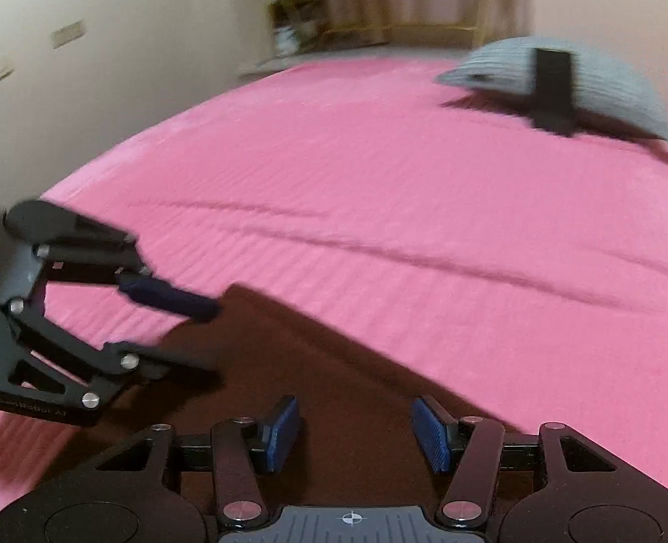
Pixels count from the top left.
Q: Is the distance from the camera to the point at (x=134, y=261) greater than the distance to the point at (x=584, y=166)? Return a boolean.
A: false
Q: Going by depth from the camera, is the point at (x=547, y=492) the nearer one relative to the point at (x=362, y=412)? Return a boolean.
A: true
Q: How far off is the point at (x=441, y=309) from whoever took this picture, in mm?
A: 211 mm
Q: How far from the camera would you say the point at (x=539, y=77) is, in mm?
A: 468 mm
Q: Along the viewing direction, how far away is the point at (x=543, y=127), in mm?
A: 471 mm
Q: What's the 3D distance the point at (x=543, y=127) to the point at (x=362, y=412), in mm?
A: 526 mm
